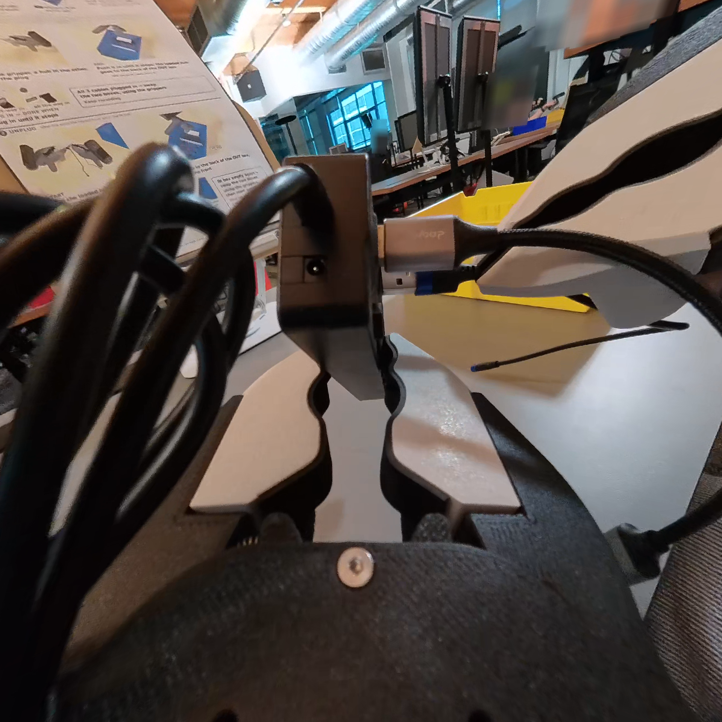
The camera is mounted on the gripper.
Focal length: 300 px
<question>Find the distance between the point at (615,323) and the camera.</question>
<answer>11.6 centimeters</answer>
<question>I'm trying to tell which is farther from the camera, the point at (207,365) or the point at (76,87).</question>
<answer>the point at (76,87)</answer>
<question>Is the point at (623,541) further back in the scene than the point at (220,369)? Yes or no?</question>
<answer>yes</answer>
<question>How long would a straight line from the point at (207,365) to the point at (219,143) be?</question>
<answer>51.0 centimeters</answer>
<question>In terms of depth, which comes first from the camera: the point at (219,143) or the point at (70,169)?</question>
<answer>the point at (70,169)</answer>
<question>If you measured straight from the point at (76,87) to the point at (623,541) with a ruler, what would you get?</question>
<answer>67.6 centimeters</answer>
